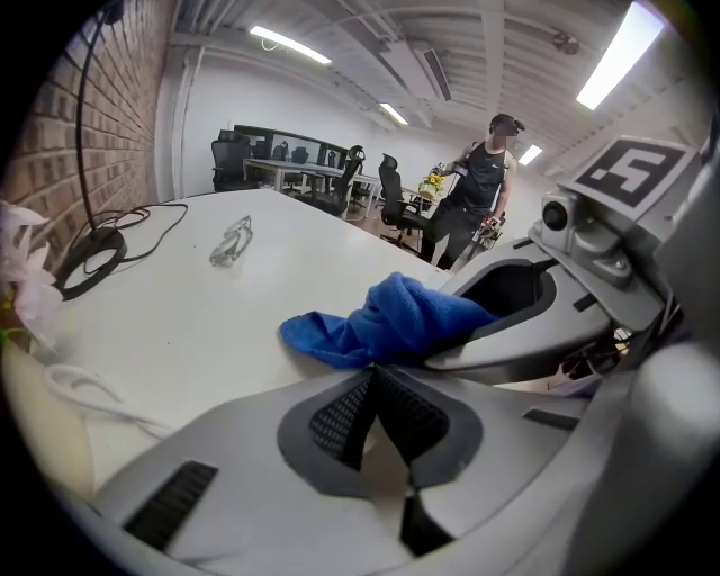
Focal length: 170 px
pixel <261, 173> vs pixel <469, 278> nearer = Pixel <469, 278>
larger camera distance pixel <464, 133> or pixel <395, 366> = Pixel <464, 133>
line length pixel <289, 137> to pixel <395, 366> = 15.3 feet
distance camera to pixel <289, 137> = 9.4 feet
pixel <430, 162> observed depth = 12.8 feet
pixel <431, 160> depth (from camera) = 12.7 feet
